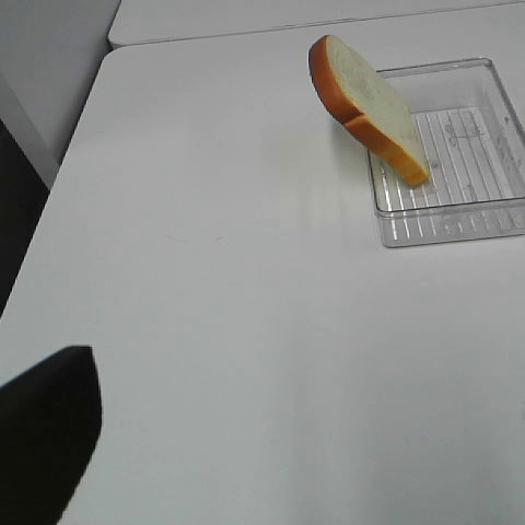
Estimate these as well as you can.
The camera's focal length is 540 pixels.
Operator: Which horizontal direction, as seen in the wrist camera image, should the bread slice seen at <354, 93> be moved so it's aligned with the gripper?
Robot: Left
Operator: In the camera view, which horizontal direction from the gripper is the crust seen at <345, 112> in?
Robot: Right
Operator: Which way in the image should the gripper move, vertically, to close in on the bread slice seen at <354, 93>? Reply with up or down.
Robot: Up
